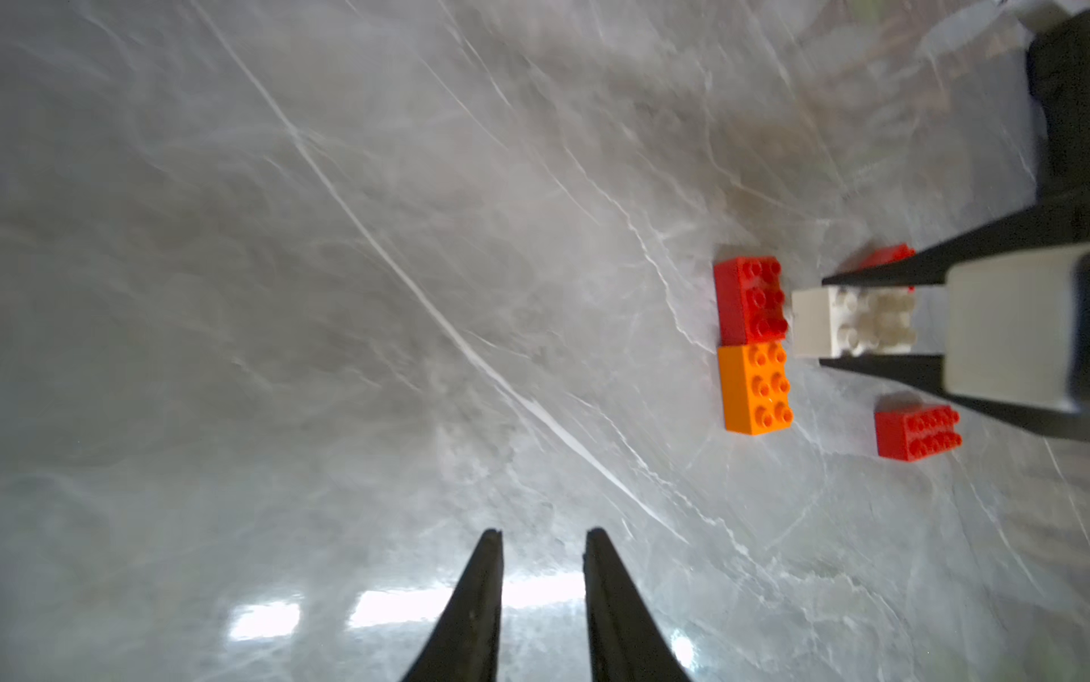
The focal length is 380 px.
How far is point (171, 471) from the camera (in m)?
0.136
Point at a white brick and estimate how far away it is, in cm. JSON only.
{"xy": [837, 323], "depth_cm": 18.1}
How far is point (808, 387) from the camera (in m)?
0.263
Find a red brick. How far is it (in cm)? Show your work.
Location: (750, 299)
Edge pixels: (746, 257), (755, 342)
Apparent size = √((755 - 746)² + (342 - 257)²) = 85 px
True size ≈ 4.6 cm
Depth = focal length · true size / apparent size = 380 · 4.6 / 85 = 20.6 cm
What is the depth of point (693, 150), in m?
0.239
